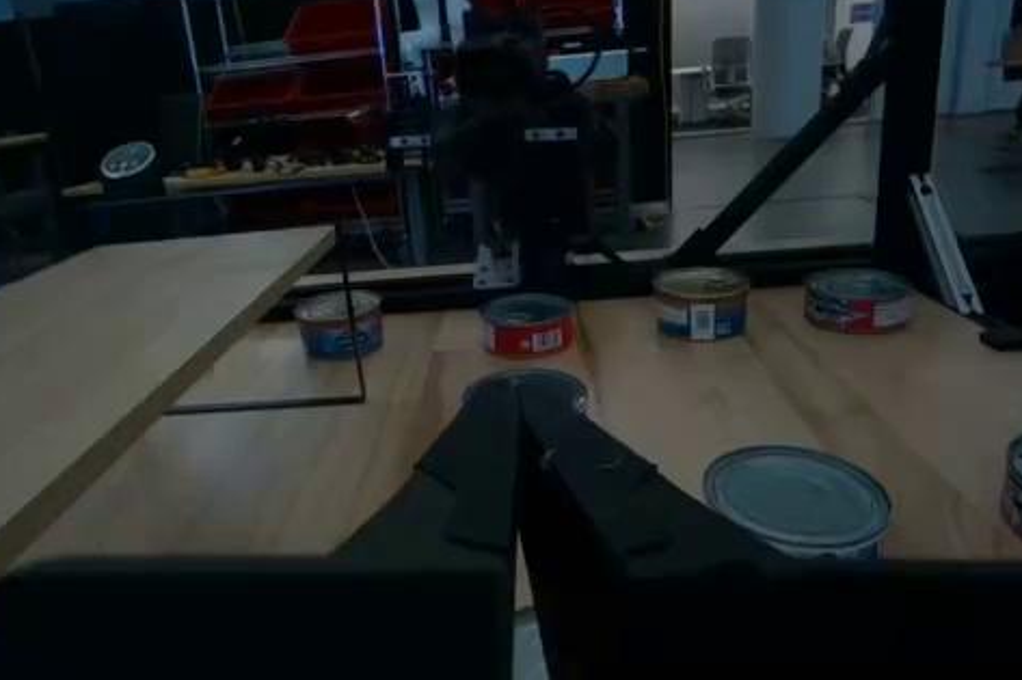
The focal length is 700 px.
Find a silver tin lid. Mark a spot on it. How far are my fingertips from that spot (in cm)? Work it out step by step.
Where the fingertips would meet: at (525, 420), depth ≈ 11.0 cm
Silver tin lid: at (785, 488), depth ≈ 34.8 cm
Ahead = object depth − fingertip depth = 34.8 − 11.0 = 23.8 cm
Right of the fingertips ≈ 15.2 cm
Down from the fingertips ≈ 7.6 cm
Total distance = √(ahead² + right² + down²) = √(23.8² + 15.2² + 7.6²) = 29.2 cm
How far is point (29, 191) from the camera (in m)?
3.461
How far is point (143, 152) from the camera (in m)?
1.537
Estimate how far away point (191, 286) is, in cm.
39.8
